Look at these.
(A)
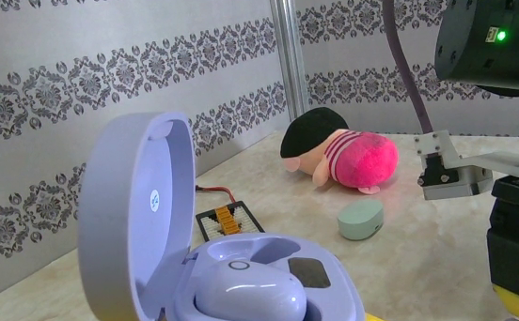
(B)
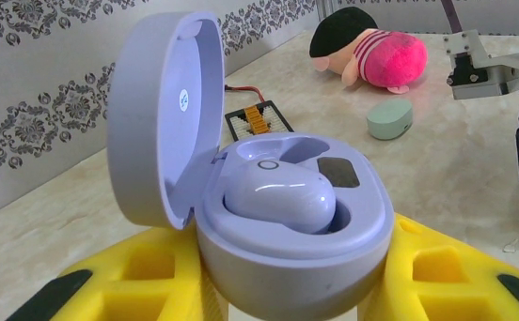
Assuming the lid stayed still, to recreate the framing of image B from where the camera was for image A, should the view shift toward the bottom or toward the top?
Toward the bottom
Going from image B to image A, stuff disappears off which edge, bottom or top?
Bottom
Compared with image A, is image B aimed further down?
Yes
